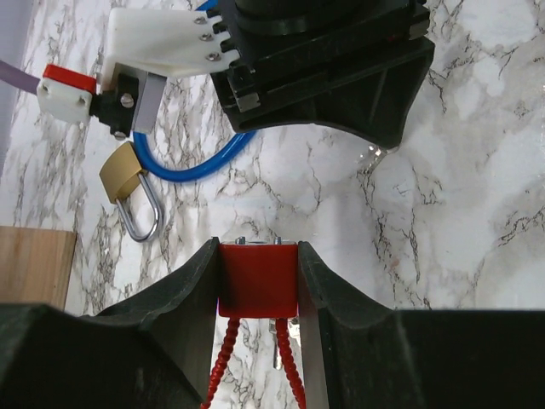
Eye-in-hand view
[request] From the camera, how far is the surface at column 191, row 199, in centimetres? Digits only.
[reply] 32.1
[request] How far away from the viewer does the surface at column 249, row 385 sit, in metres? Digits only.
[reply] 0.258
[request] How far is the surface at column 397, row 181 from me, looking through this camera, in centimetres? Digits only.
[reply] 22.9
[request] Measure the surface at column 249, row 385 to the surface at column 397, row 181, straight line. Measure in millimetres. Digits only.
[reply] 190
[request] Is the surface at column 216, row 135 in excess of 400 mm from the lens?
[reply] No.
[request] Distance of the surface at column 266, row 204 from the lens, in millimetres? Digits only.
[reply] 277
